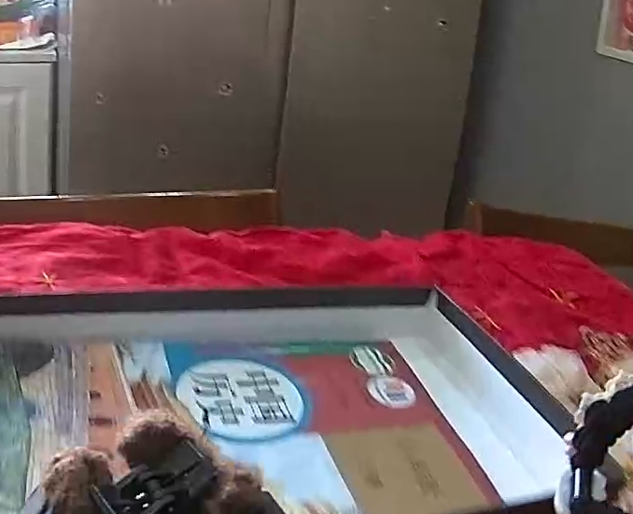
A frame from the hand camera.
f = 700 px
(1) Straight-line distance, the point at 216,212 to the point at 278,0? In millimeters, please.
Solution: approx. 826 mm
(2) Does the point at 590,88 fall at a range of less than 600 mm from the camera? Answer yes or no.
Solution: no
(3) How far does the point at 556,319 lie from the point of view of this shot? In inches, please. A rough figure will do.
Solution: approx. 23 in
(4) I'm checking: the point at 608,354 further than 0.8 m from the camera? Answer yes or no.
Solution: no
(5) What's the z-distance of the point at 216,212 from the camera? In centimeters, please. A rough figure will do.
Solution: approx. 70 cm
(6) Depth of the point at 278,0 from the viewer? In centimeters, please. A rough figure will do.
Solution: approx. 137 cm
